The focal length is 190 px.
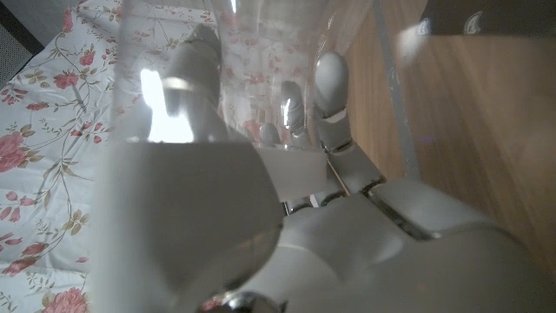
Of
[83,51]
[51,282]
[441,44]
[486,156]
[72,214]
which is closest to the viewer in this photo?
[486,156]

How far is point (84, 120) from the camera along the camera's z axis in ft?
1.620

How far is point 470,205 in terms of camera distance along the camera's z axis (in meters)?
0.144

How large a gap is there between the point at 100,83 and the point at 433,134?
759mm

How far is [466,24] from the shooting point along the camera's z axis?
0.544 ft

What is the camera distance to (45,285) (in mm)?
340

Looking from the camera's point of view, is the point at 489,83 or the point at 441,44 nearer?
the point at 489,83

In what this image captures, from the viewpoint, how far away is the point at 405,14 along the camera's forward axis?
0.259 metres

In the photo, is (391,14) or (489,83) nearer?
(489,83)

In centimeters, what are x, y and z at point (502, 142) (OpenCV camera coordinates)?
(15.6, -1.2, 13.2)

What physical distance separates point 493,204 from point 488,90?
7.8 centimetres

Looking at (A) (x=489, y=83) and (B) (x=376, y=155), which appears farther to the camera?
(B) (x=376, y=155)

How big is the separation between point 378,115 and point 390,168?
0.083m

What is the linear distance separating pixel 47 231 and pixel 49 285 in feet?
0.341

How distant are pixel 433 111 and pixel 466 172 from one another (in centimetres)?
6.6

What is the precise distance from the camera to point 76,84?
54.2cm

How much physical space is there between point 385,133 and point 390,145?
21mm

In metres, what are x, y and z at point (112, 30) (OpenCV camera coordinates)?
(-0.559, -0.414, 0.670)

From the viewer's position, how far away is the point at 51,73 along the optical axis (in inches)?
21.56

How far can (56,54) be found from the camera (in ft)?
1.909

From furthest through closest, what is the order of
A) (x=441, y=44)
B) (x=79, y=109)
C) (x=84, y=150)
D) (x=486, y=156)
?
(x=79, y=109) > (x=84, y=150) > (x=441, y=44) > (x=486, y=156)

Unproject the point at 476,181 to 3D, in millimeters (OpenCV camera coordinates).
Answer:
(150, 14, 143)

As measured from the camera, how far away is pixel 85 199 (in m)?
0.421
